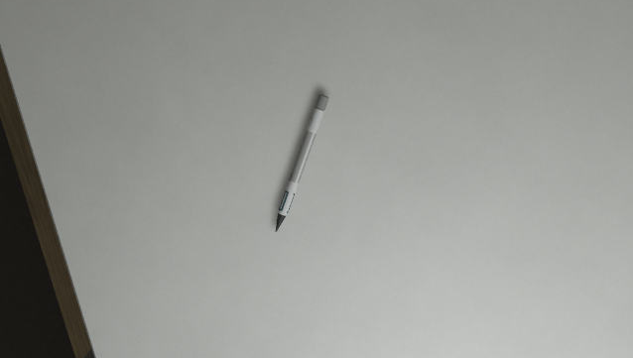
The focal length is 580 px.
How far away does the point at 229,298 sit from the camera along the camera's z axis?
1.485 feet

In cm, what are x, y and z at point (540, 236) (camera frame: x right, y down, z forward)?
(17.2, 4.5, 45.8)

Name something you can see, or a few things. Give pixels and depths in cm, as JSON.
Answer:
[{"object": "pen", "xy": [302, 159], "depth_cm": 43.0}]

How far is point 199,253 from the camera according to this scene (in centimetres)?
44.5

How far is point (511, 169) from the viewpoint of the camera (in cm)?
44.8

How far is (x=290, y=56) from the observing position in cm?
42.5

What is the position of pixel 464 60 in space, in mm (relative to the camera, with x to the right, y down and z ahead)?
(107, -85, 433)

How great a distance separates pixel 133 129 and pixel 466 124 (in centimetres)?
24.7

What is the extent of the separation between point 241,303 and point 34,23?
0.844 ft

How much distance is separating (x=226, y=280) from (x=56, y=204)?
0.14m

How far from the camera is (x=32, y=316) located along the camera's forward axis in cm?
97.8

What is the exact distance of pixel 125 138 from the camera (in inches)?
16.85

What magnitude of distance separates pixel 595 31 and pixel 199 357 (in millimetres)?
386

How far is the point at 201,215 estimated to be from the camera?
0.44m

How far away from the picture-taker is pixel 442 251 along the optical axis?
0.46 meters
